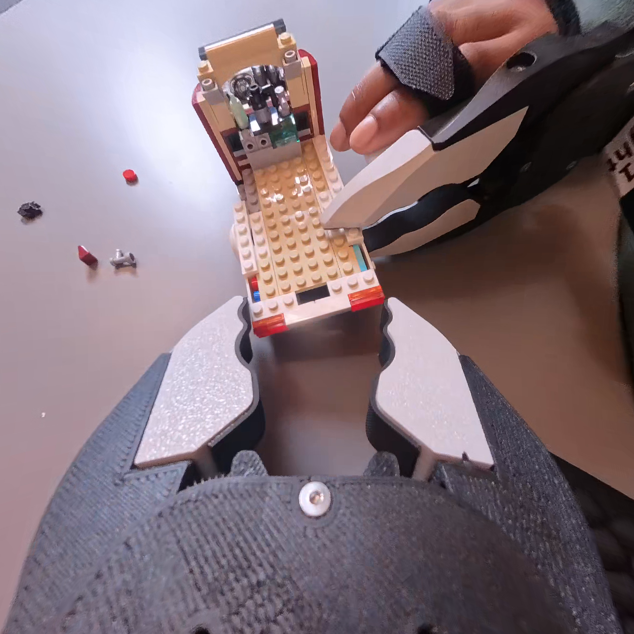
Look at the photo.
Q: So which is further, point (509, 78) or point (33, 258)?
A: point (33, 258)
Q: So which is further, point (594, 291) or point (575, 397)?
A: point (594, 291)
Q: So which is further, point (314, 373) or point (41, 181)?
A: point (41, 181)
